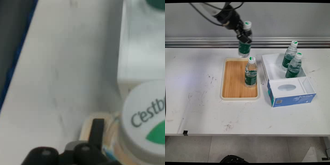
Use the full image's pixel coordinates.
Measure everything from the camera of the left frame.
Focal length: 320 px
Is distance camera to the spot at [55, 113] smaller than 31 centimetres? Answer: no
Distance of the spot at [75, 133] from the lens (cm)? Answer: 42.6 centimetres
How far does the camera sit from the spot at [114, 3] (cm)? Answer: 48.2 centimetres
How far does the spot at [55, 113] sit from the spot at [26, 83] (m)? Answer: 0.065 metres
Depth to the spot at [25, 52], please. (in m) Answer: 0.484 metres
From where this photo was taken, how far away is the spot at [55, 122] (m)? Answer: 0.437 metres
